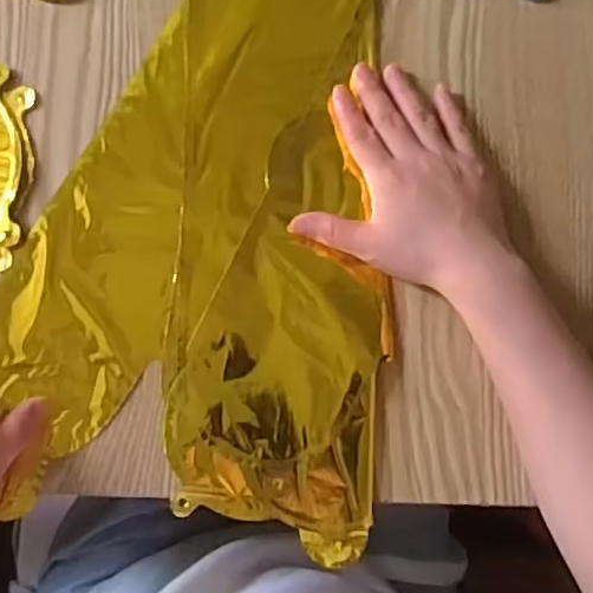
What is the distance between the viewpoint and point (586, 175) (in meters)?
0.46

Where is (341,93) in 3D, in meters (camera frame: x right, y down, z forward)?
(0.028, -0.131, 0.449)

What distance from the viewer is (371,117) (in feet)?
1.45

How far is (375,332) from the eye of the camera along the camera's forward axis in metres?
0.44

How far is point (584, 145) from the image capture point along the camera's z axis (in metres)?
0.47

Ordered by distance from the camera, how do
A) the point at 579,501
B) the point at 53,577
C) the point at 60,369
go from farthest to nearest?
1. the point at 53,577
2. the point at 60,369
3. the point at 579,501

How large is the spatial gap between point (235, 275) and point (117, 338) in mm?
85

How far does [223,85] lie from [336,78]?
0.242 ft

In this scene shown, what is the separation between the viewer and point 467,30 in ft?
1.54

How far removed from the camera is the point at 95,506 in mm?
575

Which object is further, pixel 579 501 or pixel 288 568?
pixel 288 568

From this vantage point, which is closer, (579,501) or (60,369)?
(579,501)

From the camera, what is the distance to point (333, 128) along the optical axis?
0.45 metres

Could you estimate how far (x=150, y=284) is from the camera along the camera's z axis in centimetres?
43.1

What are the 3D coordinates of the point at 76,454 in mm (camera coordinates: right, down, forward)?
(-138, 99, 416)

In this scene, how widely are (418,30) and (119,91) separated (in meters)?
0.20

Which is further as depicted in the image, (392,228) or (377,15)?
(377,15)

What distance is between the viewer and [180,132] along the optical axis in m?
0.44

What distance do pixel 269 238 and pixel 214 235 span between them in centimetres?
3.6

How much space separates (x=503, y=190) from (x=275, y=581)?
29.0 cm

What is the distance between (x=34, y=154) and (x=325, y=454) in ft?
0.88

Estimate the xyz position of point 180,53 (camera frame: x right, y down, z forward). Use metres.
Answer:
(-0.077, -0.160, 0.450)

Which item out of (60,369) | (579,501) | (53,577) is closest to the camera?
(579,501)
